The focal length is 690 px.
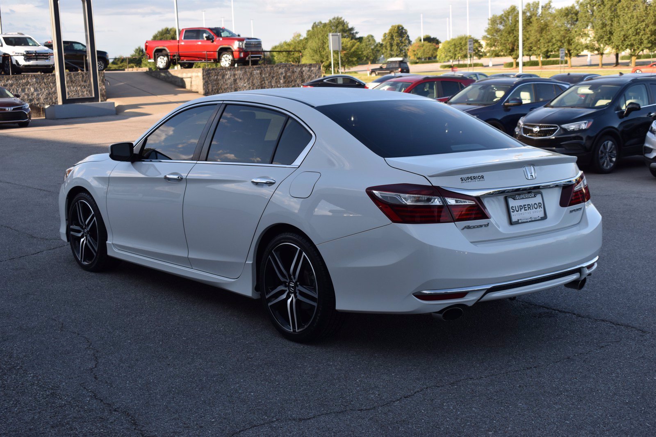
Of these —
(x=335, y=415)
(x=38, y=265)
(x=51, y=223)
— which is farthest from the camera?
(x=51, y=223)

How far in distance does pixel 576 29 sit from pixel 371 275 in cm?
7148

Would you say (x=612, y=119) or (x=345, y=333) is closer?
(x=345, y=333)

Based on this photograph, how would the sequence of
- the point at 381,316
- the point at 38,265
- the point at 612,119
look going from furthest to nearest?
the point at 612,119 → the point at 38,265 → the point at 381,316

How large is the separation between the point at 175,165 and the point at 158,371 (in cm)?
180

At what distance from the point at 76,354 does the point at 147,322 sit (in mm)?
697

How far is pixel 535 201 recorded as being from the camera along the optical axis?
4117 millimetres

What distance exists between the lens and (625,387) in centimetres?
373

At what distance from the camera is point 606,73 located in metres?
46.1

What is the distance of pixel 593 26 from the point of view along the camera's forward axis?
67.1 meters

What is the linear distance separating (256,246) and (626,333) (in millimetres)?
2506

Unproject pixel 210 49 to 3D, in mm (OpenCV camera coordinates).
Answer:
(-6677, -9624, 39500)

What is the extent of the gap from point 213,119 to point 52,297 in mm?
2016

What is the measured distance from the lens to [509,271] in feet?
12.9

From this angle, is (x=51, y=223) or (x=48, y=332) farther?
(x=51, y=223)

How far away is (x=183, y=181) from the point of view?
5.17m

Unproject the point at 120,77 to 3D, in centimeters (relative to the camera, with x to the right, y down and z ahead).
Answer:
(-1316, -895, 4388)

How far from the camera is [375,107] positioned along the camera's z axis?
483cm

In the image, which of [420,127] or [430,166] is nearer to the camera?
[430,166]

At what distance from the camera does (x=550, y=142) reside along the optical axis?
1295 cm

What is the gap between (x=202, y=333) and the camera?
4.77 metres

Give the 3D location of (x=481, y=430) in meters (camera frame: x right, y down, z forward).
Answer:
(0.73, 1.01, 3.29)

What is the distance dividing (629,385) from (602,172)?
9932 millimetres
